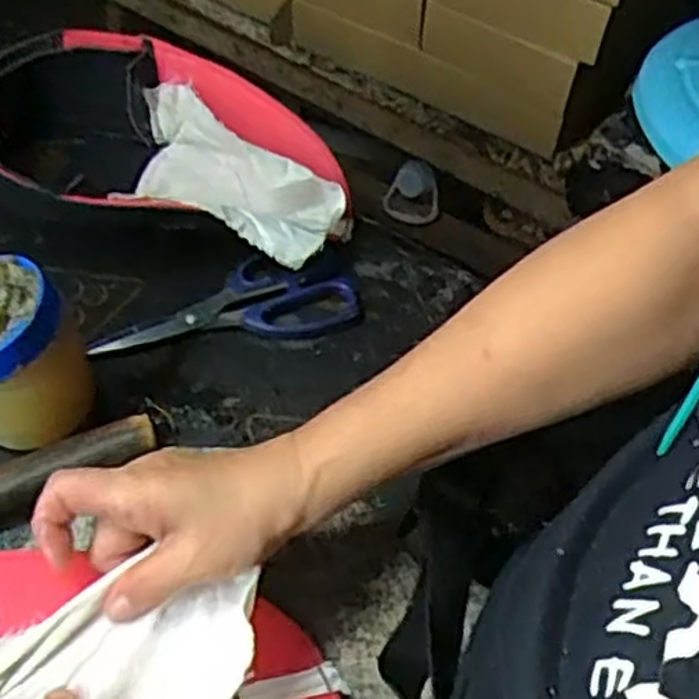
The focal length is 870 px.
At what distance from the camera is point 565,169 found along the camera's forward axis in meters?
0.85

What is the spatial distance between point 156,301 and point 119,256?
0.162ft

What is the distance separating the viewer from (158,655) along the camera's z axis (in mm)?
395

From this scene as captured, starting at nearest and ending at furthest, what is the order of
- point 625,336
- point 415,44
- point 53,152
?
point 625,336, point 53,152, point 415,44

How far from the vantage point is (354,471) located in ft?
1.28

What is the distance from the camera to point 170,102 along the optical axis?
65.6 centimetres

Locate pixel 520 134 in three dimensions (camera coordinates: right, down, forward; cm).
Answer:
(20.6, -25.9, 106.1)

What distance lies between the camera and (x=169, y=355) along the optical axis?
562 millimetres

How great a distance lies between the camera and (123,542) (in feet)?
1.32

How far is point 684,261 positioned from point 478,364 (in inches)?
3.63

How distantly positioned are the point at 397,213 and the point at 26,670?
103.9 cm

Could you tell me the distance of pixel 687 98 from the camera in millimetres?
813

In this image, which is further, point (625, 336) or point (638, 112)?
point (638, 112)

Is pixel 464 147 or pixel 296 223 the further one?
pixel 464 147

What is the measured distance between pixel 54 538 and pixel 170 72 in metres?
0.39

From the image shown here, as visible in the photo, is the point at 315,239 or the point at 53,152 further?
the point at 53,152

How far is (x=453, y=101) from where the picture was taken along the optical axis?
110.9cm

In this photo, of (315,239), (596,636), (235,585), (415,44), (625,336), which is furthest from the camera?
(415,44)

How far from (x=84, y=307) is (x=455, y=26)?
2.053ft

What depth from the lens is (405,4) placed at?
3.428ft

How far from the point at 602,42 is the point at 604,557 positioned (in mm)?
758

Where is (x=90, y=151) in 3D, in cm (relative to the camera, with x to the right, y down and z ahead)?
(-20.3, -15.6, 67.7)

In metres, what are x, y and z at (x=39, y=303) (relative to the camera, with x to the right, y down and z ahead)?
(-0.162, -0.024, 0.449)
